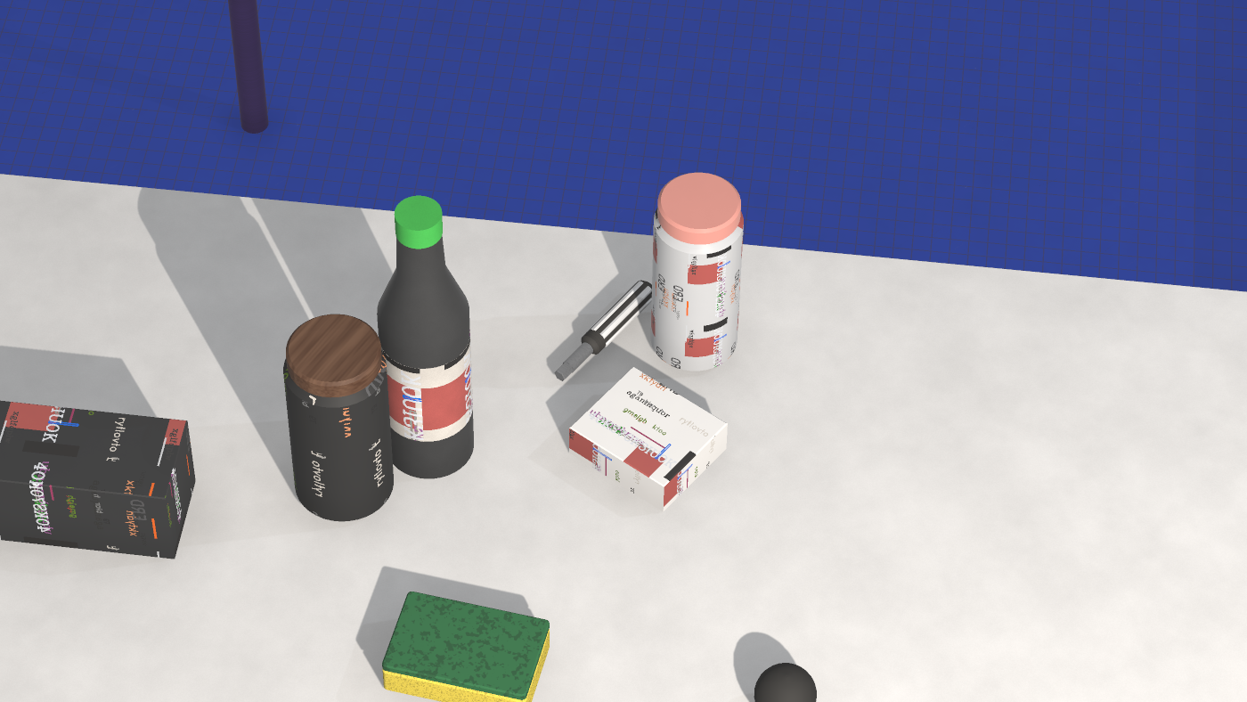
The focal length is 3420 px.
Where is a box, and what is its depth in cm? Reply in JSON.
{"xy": [647, 438], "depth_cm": 229.4}
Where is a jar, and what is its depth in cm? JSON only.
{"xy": [696, 272], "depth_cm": 228.5}
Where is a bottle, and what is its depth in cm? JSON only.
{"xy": [426, 349], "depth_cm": 220.4}
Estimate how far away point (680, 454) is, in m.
2.29
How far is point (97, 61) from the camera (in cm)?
352.9
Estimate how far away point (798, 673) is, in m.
2.16
